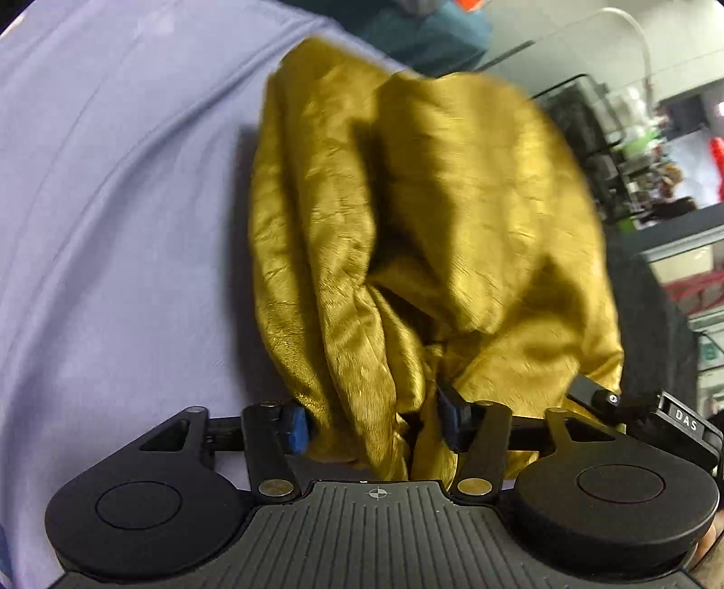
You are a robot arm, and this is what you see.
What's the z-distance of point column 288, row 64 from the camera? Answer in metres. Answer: 0.125 m
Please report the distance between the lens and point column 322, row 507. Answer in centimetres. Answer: 5.6 cm
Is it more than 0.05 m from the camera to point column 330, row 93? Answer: yes
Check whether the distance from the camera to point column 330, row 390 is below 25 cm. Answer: yes
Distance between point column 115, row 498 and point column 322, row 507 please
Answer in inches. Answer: 1.7 in
